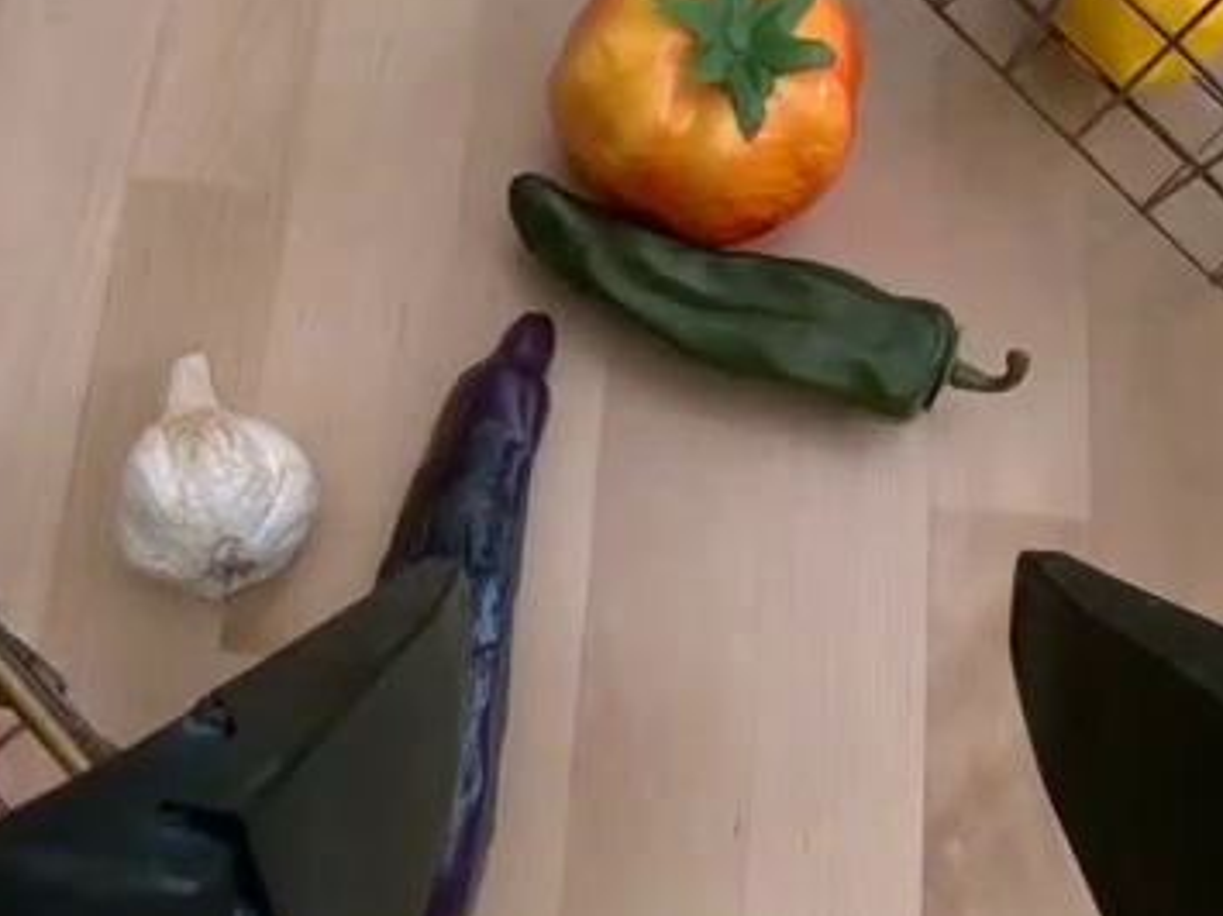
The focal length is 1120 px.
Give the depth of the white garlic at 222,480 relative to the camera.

260 millimetres from the camera.

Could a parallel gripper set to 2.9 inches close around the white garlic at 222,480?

Yes

